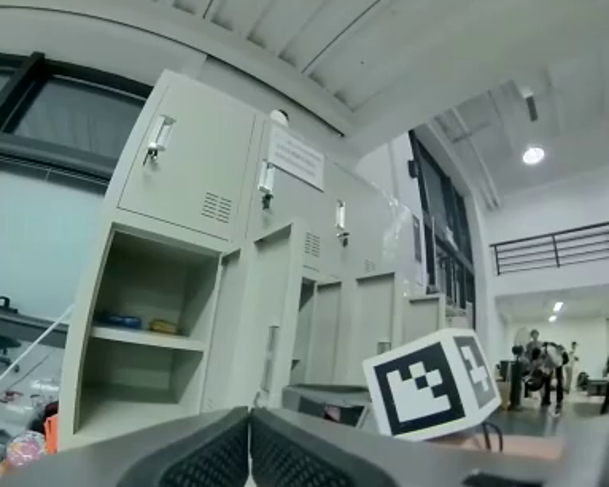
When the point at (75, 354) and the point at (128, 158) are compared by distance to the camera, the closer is the point at (75, 354).
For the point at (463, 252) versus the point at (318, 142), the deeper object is the point at (463, 252).
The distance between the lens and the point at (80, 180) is 36 in.
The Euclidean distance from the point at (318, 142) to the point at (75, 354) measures 69 in.
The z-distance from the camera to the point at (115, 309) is 24 in.
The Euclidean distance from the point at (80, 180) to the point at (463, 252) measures 227 in.
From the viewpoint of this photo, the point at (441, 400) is 5 in away.
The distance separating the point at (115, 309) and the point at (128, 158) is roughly 20 in.
